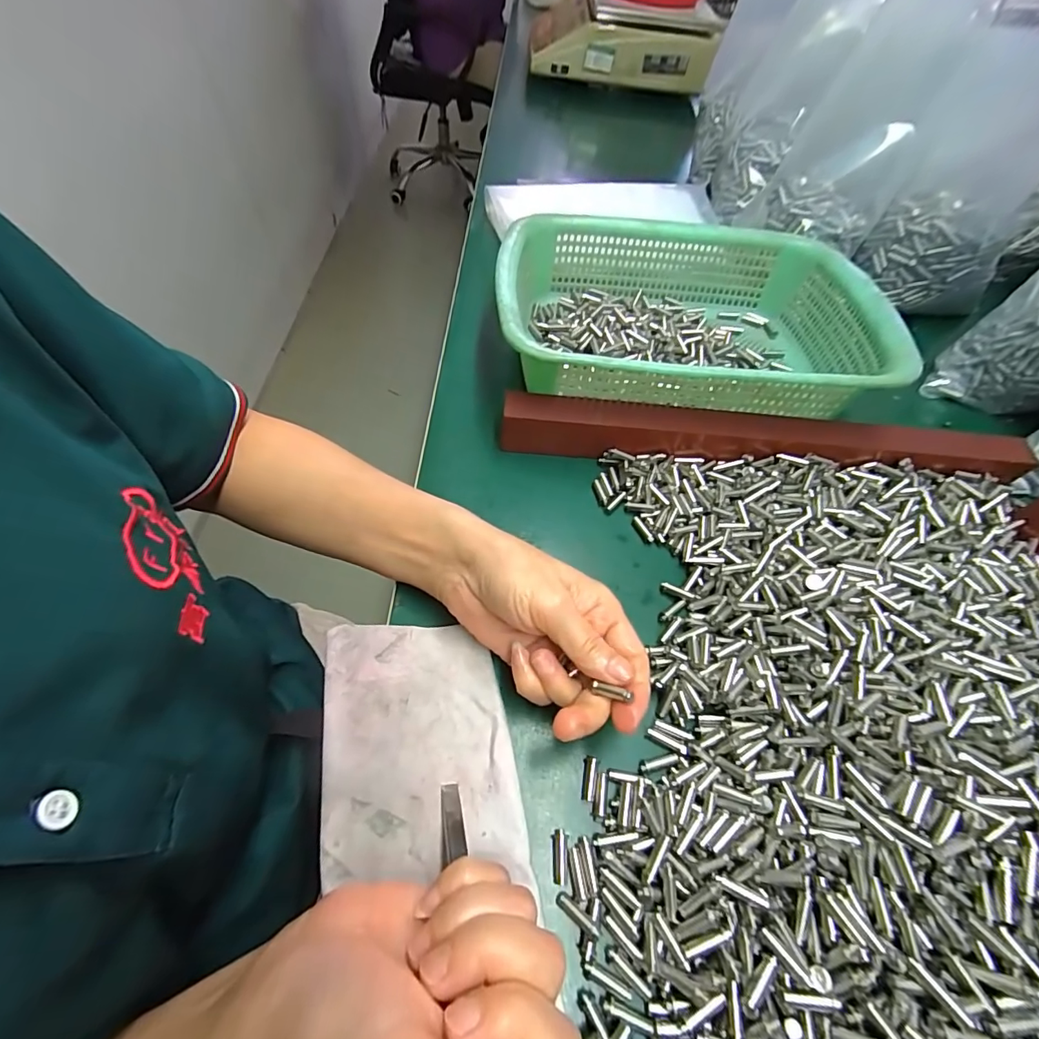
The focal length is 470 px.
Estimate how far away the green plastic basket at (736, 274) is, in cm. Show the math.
Endpoints: (495, 304), (915, 343)
Actual span ≈ 35.1 cm
Apparent span = √((915 - 495)² + (343 - 304)²) = 422 px
Distance = focal length × actual span / apparent span = 470 × 35.1 / 422 = 39.1 cm
